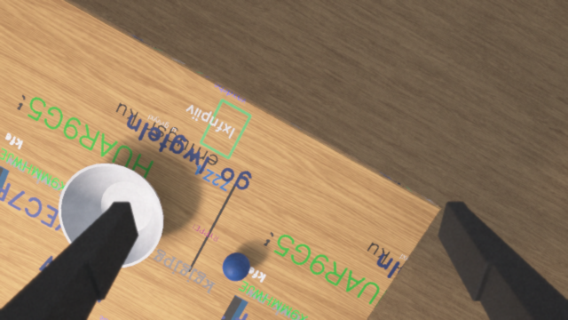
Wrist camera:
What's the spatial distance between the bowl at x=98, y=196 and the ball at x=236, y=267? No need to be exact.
19 centimeters.

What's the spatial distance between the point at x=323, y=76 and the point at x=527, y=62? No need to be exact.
71 centimeters.

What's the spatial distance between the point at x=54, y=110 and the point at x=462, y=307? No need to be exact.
154 centimeters.

